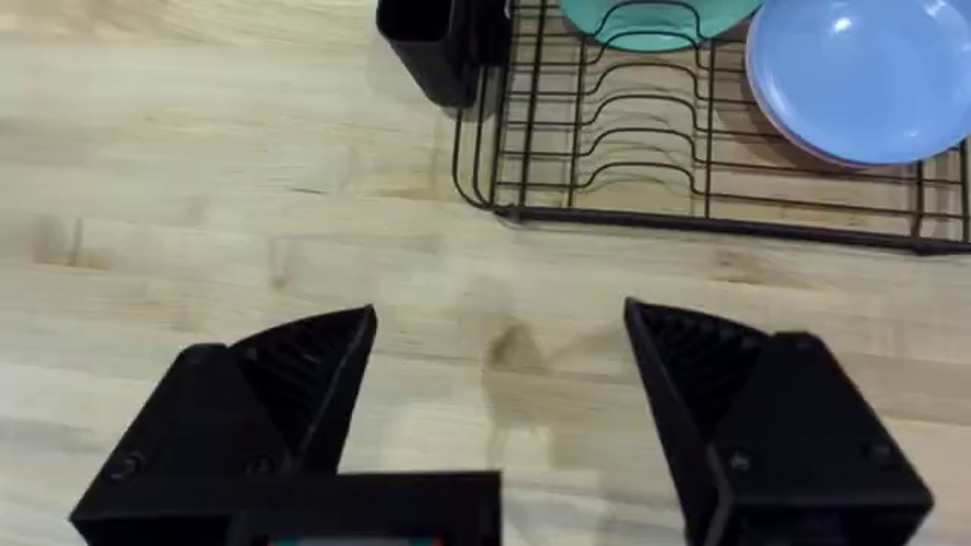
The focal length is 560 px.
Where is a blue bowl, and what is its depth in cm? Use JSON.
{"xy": [857, 61], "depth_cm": 44.0}
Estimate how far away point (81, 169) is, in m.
0.525
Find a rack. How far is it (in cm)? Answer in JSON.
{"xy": [612, 137], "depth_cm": 47.9}
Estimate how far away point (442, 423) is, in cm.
45.6
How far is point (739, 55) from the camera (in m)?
0.482
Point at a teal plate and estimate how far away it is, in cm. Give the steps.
Location: (628, 28)
Endpoints: (574, 25), (735, 25)
Size in the image = 735 - 574 = 161 px
Actual size ~ 13.0 cm
Distance = focal length * actual size / size in the image = 560 * 13.0 / 161 = 45.2 cm
